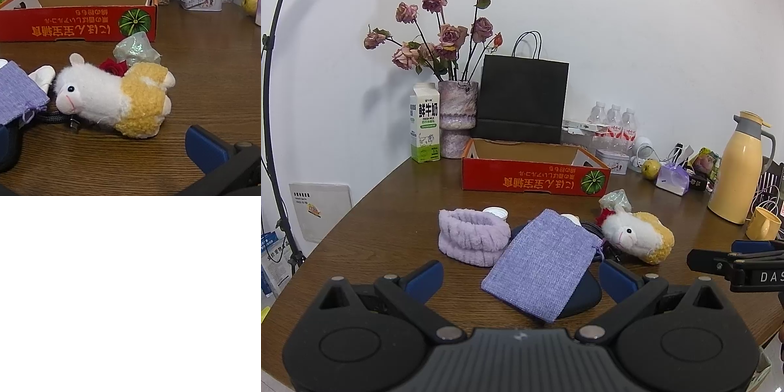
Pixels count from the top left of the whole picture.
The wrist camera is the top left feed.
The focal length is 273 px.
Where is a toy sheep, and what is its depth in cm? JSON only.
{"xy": [115, 94], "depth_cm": 26.0}
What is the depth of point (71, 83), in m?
0.271
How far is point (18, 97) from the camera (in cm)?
29.0
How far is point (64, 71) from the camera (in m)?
0.287
